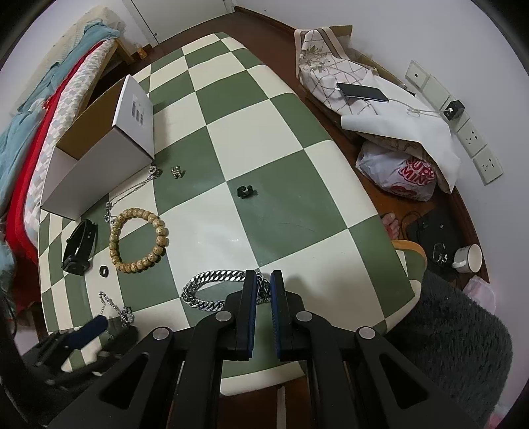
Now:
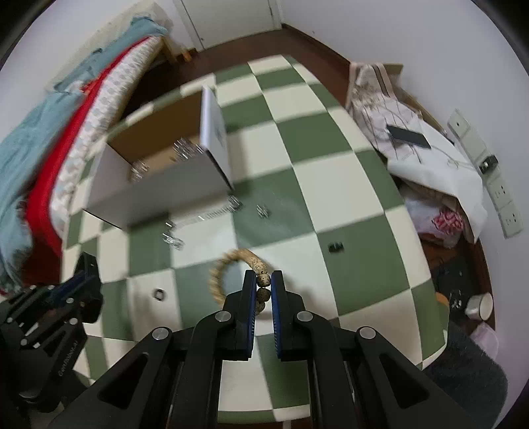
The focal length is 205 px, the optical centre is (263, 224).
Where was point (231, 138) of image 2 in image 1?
[156, 115]
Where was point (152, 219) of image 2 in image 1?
[96, 204]
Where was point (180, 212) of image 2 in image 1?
[117, 191]
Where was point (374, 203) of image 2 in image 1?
[291, 142]
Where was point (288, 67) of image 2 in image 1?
[216, 41]
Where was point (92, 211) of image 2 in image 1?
[47, 208]
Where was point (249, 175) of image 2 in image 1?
[170, 144]
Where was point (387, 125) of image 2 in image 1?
[338, 84]
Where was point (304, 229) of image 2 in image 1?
[215, 180]
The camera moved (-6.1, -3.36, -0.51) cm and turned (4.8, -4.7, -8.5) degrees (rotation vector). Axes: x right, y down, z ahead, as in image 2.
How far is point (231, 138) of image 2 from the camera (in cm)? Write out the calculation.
Same point in image 1: (156, 115)
Lens distortion: too large to triangulate
Depth ≈ 24.8 cm
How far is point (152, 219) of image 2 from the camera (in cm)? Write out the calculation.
Same point in image 1: (96, 204)
Lens distortion: too large to triangulate
Depth ≈ 22.8 cm
